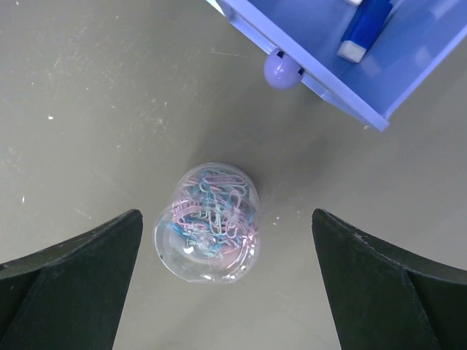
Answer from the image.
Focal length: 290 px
range to the blue bin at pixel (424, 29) from gripper tips - 119 millimeters
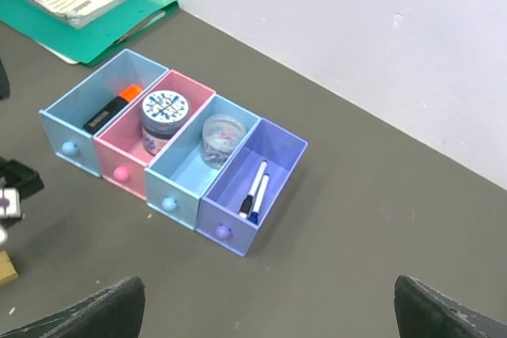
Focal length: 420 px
range to the tiny tan block from gripper tips - 431 millimeters
